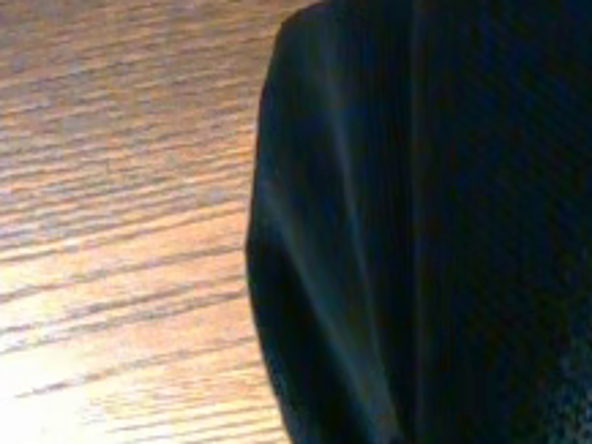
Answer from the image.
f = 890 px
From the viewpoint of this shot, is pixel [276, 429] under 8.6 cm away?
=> no
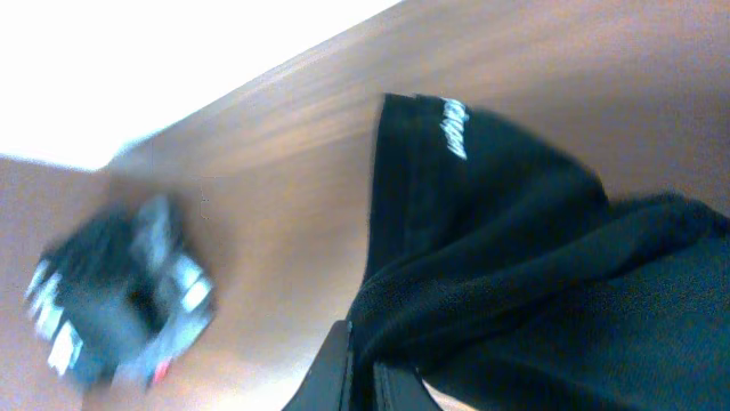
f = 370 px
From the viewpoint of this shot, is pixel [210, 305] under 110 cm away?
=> yes
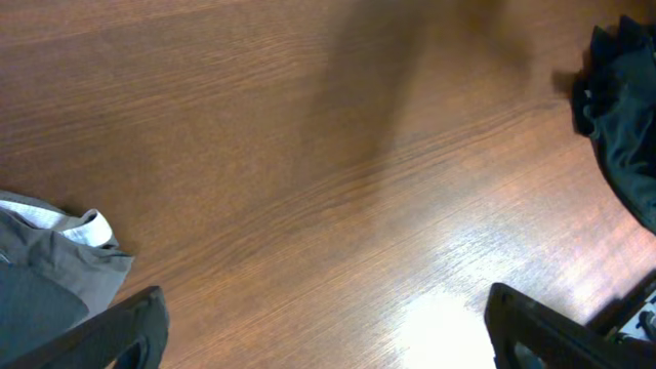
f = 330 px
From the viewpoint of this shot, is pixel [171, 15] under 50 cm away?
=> yes
